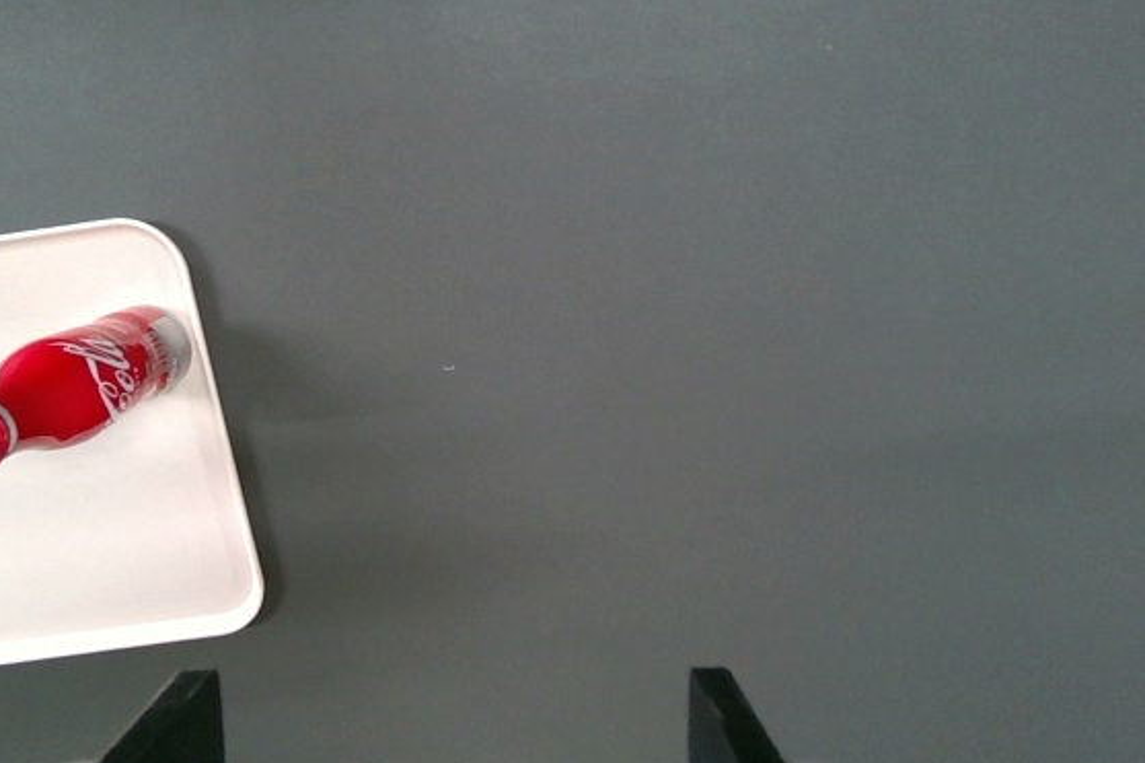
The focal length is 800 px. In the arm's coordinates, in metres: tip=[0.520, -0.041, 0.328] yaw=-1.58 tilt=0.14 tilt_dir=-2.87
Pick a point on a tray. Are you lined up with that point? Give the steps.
Tray: at (101, 543)
Going straight down, the gripper lands at: (460, 357)
Gap right in the image ≈ -0.230 m
Gap up in the image ≈ -0.112 m
Image right, in the arm's axes = (cos(yaw), sin(yaw)) = (cos(-1.58), sin(-1.58)) = (-0.009, -1.000)
Image up, in the arm's axes = (-sin(yaw), cos(yaw)) = (1.000, -0.009)
Move = gap right × image right + gap up × image up = -0.230 × (-0.009, -1.000) + (-0.112) × (1.000, -0.009) = (-0.110, 0.231) m
Goal = tip + move = (0.520, -0.041) + (-0.110, 0.231) = (0.410, 0.190) m
Length of the move = √((-0.110)² + 0.231²) = 0.256 m
Lined up (within 0.02 m)? 0.256 ≥ 0.02, so no
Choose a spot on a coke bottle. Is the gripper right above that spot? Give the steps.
Coke bottle: at (68, 383)
Going straight down, the gripper lands at: (460, 357)
Gap right in the image ≈ -0.171 m
Gap up in the image ≈ 0.018 m, after correcting for the viewing angle (in raw pixels, the point is below the landing spot)
Image right, in the arm's axes = (cos(yaw), sin(yaw)) = (cos(-1.58), sin(-1.58)) = (-0.009, -1.000)
Image up, in the arm's axes = (-sin(yaw), cos(yaw)) = (1.000, -0.009)
Move = gap right × image right + gap up × image up = -0.171 × (-0.009, -1.000) + 0.018 × (1.000, -0.009) = (0.020, 0.171) m
Goal = tip + move = (0.520, -0.041) + (0.020, 0.171) = (0.540, 0.130) m
Length of the move = √(0.020² + 0.171²) = 0.172 m
Lined up (within 0.02 m)? 0.172 ≥ 0.02, so no
